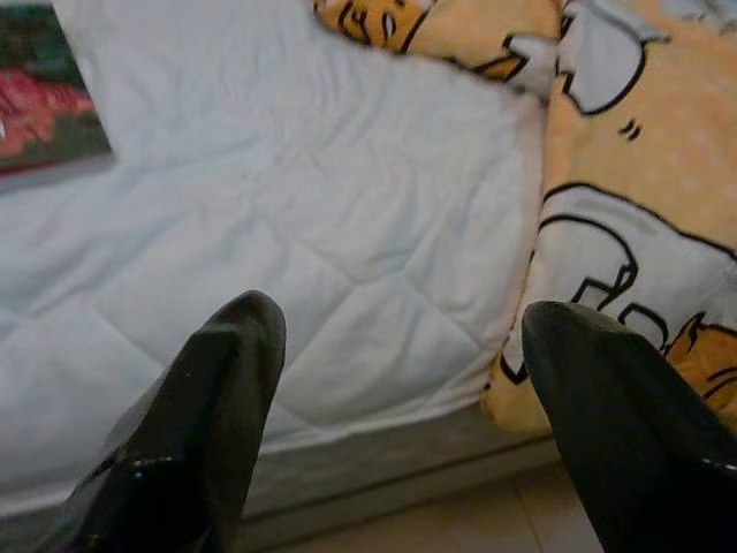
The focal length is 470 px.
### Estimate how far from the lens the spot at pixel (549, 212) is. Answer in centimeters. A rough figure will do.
34

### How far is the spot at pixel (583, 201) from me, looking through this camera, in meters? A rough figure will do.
0.35

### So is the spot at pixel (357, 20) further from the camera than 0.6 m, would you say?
No

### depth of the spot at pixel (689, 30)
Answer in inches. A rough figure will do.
17

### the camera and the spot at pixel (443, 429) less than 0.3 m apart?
No

